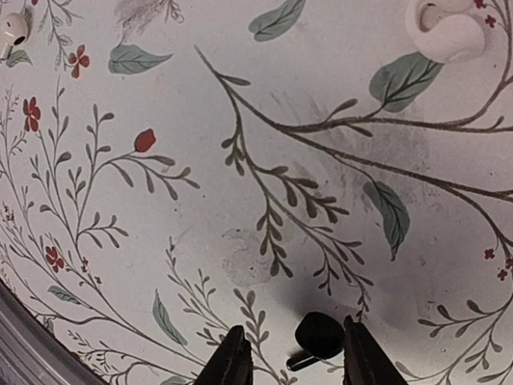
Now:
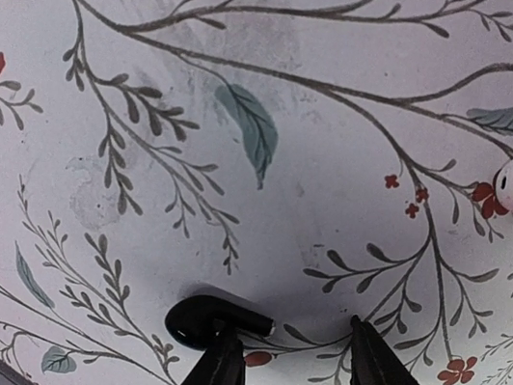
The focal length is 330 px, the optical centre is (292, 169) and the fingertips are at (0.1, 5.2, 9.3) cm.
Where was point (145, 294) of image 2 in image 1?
[282, 338]
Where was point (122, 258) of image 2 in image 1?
[268, 309]
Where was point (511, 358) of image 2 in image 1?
out of view
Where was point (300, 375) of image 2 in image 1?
out of view
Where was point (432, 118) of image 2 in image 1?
out of view
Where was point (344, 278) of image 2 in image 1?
[447, 326]
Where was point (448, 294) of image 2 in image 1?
out of view
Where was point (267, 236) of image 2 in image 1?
[394, 295]
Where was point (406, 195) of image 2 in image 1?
[499, 263]
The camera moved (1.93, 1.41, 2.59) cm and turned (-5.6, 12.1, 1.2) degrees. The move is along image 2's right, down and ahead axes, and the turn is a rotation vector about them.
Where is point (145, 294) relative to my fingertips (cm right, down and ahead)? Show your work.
Same point in image 1: (282, 338)
Lens distortion: too large to triangulate
Depth ≈ 9.2 cm
Right of the camera ≈ -4.7 cm
Down from the camera ≈ 4.0 cm
Offset = (right, down, depth) − fingertips = (-4.7, 4.0, 9.2) − (0.1, 5.2, 9.3) = (-4.8, -1.2, -0.1) cm
Between the fingers? maybe
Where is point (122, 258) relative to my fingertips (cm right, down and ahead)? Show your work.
Same point in image 1: (268, 309)
Lens distortion: too large to triangulate
Depth ≈ 8.9 cm
Right of the camera ≈ -5.2 cm
Down from the camera ≈ 2.7 cm
Offset = (right, down, depth) − fingertips = (-5.2, 2.7, 8.9) − (0.1, 5.2, 9.3) = (-5.3, -2.5, -0.4) cm
Between the fingers? no
